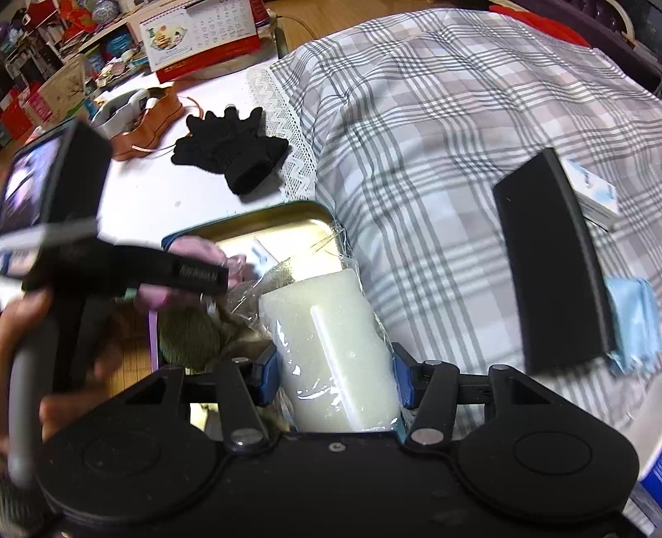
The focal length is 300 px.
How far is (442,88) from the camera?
306 mm

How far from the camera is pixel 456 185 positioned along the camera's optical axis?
252 millimetres

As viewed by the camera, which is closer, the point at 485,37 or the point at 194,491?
the point at 194,491

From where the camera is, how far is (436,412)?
66mm

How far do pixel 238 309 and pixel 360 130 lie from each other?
222 millimetres

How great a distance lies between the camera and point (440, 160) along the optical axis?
0.881ft

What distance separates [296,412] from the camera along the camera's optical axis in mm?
118

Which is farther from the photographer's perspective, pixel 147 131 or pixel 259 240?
pixel 147 131

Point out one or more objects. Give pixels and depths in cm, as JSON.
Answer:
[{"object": "black case", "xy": [550, 265], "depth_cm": 17.9}, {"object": "whitish sponge block", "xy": [331, 344], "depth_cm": 12.2}, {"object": "green round scrubber", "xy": [188, 335], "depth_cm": 25.1}, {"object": "plaid cloth", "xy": [435, 124], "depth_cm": 27.7}]

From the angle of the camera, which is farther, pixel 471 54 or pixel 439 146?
pixel 471 54

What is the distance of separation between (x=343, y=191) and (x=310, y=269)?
0.280ft

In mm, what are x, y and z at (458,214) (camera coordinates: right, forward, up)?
(100, 243, 49)

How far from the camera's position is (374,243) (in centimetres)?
26.9

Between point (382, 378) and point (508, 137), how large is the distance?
0.962 ft

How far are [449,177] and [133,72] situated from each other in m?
0.977

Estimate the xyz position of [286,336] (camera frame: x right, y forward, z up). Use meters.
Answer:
(-0.022, 0.127, -0.027)

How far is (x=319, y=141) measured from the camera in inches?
13.76

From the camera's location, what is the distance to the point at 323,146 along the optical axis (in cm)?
31.8
